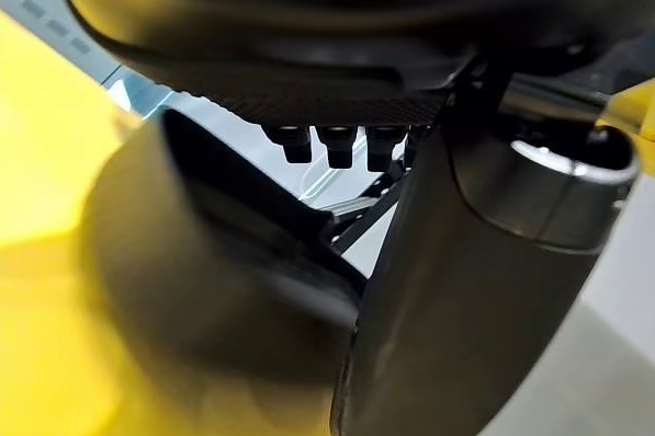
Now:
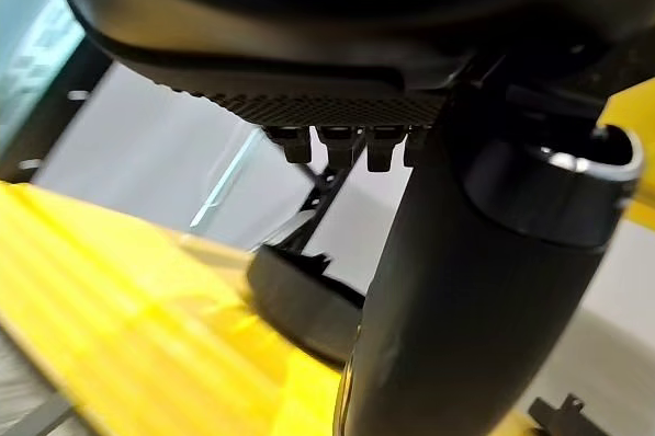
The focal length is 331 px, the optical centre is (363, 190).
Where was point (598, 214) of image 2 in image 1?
on the gripper
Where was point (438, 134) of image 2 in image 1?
on the gripper
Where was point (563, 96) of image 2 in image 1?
on the gripper
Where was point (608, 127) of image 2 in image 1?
on the gripper
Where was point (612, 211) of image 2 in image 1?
on the gripper
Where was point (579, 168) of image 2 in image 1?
on the gripper
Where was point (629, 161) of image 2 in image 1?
on the gripper
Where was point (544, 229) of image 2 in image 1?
on the gripper
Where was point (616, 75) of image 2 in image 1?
on the gripper
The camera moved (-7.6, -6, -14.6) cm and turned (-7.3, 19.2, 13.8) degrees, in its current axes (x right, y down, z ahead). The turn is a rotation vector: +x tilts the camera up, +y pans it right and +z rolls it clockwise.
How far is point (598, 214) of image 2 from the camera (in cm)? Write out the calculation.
Same point in image 1: it moves with the camera, so can't triangulate
Depth ~ 4.8 cm
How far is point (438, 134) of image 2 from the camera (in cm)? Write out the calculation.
Same point in image 1: it moves with the camera, so can't triangulate
Depth ~ 5.7 cm
